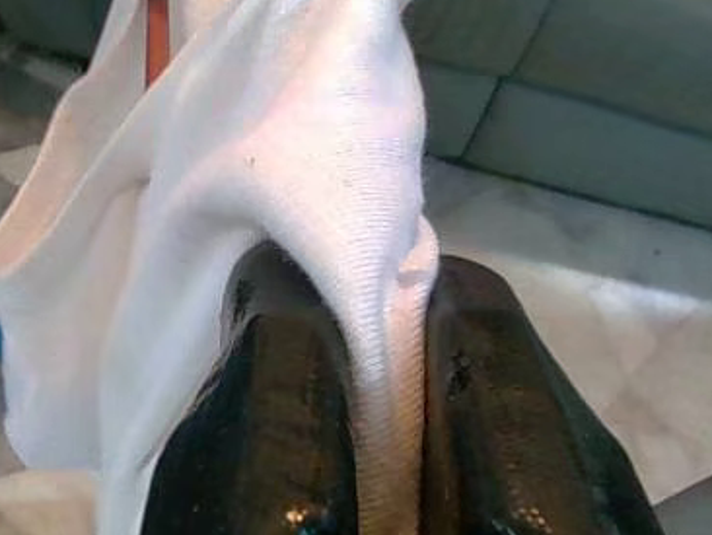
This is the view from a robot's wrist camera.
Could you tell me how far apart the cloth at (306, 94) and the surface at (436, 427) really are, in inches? 1.8
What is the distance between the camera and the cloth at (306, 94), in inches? 3.7
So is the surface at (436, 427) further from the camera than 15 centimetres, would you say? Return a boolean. False
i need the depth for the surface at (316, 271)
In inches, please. 3.0
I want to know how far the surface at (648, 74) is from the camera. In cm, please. 96.1
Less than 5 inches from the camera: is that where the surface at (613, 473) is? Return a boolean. True
